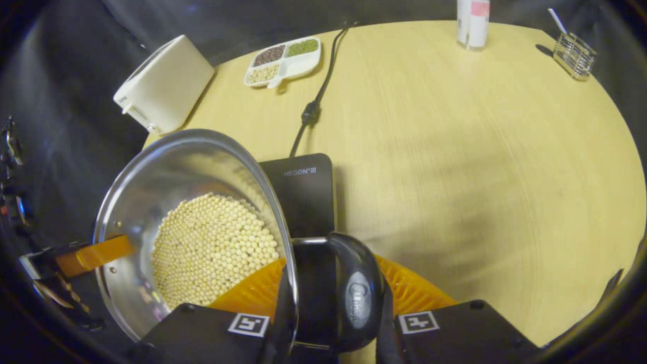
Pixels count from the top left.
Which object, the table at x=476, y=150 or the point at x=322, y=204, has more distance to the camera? table at x=476, y=150
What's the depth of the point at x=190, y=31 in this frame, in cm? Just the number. 37.7
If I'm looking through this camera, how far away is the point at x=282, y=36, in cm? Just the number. 44.7
